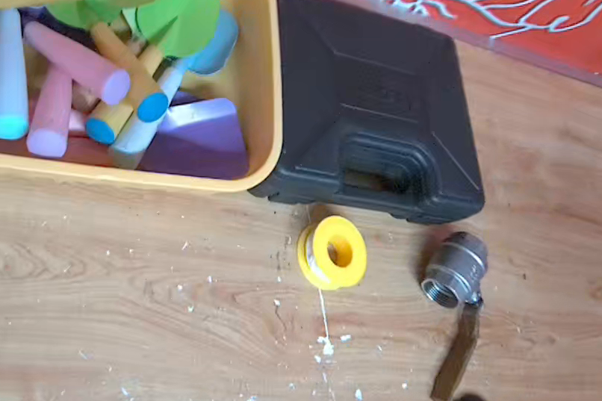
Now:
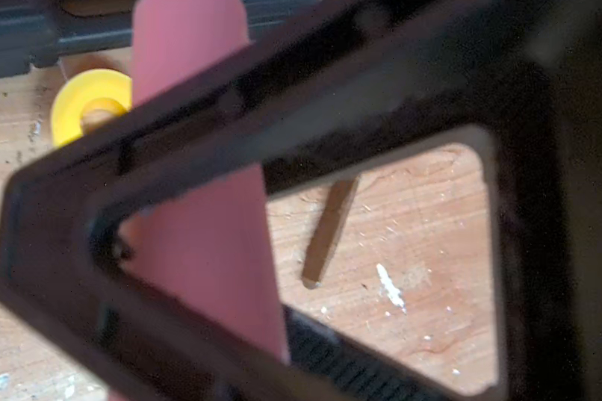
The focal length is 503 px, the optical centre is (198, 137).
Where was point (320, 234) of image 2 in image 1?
[446, 370]
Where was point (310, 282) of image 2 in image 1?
out of view
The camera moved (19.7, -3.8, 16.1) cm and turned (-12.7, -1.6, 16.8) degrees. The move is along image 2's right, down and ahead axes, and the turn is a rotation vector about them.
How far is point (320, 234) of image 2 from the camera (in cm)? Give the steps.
Match in image 1: (446, 370)
Lens distortion: small, but non-square pixels can throw off triangulation
Depth ≈ 32.0 cm
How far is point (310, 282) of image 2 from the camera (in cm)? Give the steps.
Match in image 1: out of view, so can't triangulate
Depth ≈ 31.2 cm
